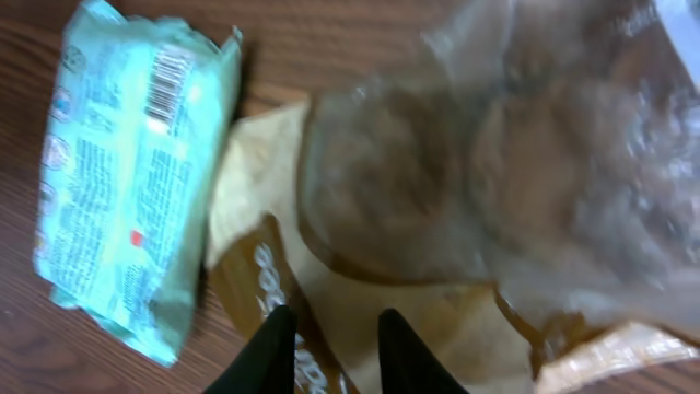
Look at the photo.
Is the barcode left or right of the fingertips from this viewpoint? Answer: left
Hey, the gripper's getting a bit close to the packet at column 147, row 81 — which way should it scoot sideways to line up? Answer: left
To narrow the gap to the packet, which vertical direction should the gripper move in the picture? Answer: up
